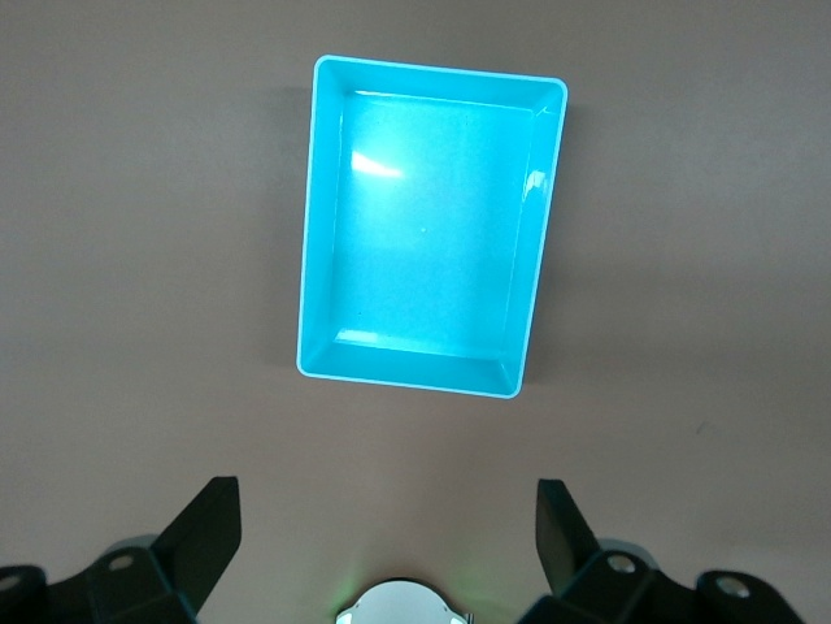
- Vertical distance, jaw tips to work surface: 46.7 cm.
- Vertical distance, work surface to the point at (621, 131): 0.0 cm.
